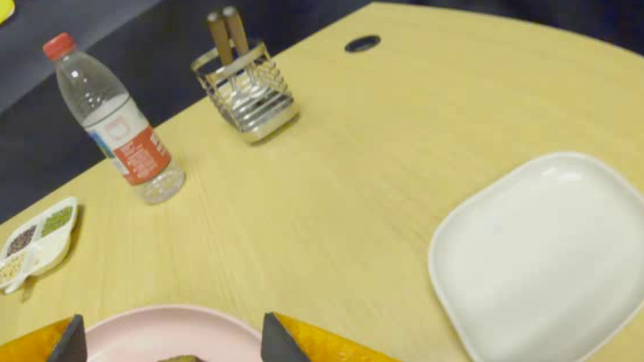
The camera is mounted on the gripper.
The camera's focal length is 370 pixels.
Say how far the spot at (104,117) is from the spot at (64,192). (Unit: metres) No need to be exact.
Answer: approx. 0.36 metres
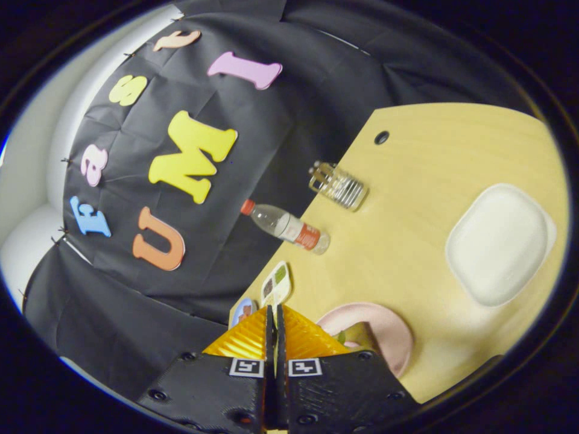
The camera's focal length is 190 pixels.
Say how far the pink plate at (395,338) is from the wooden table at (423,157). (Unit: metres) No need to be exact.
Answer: approx. 0.37 metres
